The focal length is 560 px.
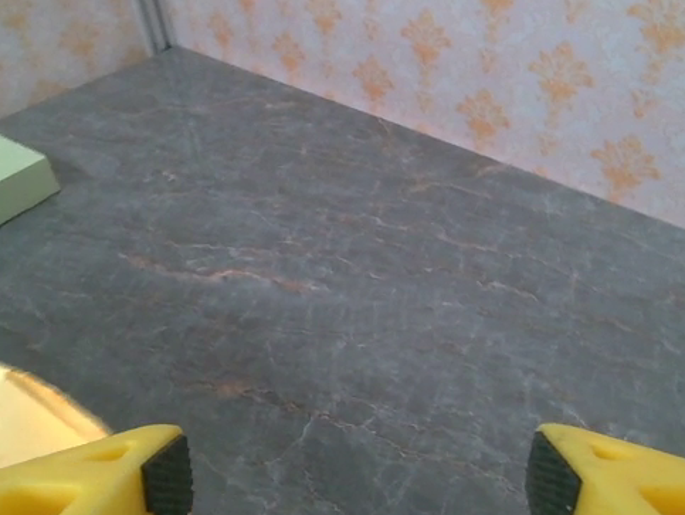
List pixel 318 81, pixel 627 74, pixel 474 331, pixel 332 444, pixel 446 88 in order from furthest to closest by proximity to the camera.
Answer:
pixel 318 81, pixel 446 88, pixel 627 74, pixel 474 331, pixel 332 444

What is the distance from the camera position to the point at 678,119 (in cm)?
41.5

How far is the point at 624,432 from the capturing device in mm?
327

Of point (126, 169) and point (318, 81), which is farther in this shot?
point (318, 81)

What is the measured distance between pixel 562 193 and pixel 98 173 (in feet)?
1.526

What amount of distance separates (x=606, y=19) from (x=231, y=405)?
39.3cm

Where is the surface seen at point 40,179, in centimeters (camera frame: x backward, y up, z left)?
(-54.3, 7.6, 29.4)

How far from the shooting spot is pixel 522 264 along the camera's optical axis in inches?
17.21

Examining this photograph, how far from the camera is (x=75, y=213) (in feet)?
1.751

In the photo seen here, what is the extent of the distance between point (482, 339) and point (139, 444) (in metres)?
0.331

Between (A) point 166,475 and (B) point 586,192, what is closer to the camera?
(A) point 166,475

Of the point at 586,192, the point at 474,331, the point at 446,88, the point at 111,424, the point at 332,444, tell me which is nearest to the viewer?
the point at 332,444

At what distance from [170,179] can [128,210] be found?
56 mm

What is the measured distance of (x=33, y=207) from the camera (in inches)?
21.46

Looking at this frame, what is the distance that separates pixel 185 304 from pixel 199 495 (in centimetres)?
15.6

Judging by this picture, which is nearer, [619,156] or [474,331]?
[474,331]

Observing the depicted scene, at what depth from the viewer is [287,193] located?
53.2cm

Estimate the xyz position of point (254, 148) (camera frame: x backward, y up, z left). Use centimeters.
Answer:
(-59.7, 11.8, 9.4)

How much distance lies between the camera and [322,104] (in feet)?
2.171

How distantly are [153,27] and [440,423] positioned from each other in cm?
76.5

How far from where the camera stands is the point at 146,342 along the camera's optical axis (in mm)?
409

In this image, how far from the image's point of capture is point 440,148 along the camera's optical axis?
1.870 feet

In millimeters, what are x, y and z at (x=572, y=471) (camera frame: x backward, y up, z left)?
(-76, -30, -32)
